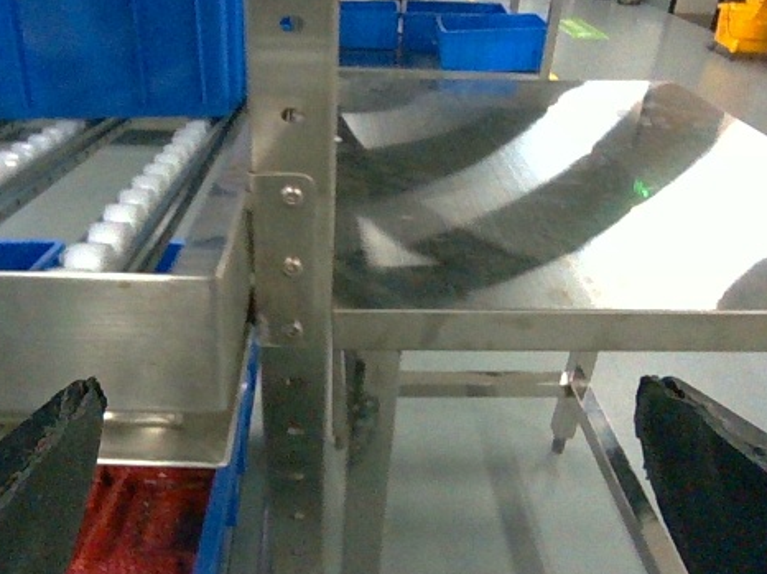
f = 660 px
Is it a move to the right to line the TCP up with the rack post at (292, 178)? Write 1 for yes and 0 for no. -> 0
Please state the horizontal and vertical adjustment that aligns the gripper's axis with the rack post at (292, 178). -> 0.021 metres left, 0.076 metres down
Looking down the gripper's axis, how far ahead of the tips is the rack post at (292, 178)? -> approximately 0.266 metres
